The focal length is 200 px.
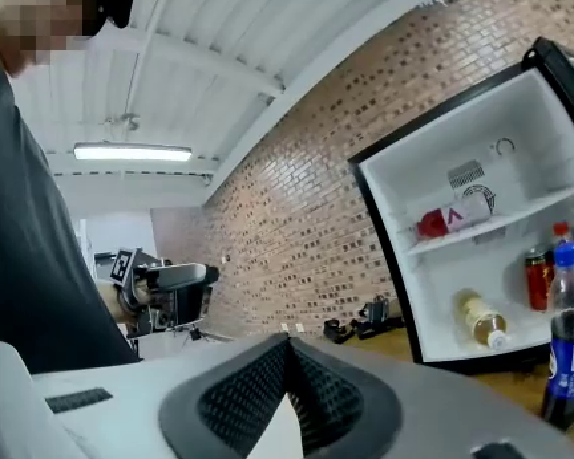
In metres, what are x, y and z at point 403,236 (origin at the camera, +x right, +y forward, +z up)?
(0.253, 0.399, -0.015)

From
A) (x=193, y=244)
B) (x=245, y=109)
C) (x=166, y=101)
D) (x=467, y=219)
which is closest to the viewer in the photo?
(x=467, y=219)

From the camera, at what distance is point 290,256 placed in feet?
6.79

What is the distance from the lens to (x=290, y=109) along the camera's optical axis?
1884 millimetres

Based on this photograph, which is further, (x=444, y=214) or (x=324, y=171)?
(x=324, y=171)

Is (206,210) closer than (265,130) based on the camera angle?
No

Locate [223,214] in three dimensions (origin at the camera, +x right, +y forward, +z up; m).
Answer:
(-0.961, 2.971, 0.236)

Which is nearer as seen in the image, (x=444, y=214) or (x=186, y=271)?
(x=186, y=271)

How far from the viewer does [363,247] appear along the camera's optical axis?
1.49 metres

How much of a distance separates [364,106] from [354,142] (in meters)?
0.30

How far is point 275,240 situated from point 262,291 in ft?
2.45

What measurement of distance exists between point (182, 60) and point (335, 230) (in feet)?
6.36

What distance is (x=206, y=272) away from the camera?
271 mm

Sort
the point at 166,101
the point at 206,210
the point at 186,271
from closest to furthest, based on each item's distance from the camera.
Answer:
the point at 186,271
the point at 166,101
the point at 206,210

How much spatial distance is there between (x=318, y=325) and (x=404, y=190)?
173.9 cm

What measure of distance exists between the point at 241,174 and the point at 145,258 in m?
2.41

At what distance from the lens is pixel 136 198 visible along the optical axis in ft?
8.67

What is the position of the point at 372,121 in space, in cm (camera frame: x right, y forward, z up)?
(63.9, 133.5, 81.6)

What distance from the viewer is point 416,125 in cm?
31.3

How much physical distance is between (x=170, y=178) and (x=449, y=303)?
3.64 metres

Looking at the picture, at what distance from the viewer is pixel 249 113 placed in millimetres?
2314

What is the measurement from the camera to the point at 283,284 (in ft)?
7.18

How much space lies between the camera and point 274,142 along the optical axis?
82.01 inches
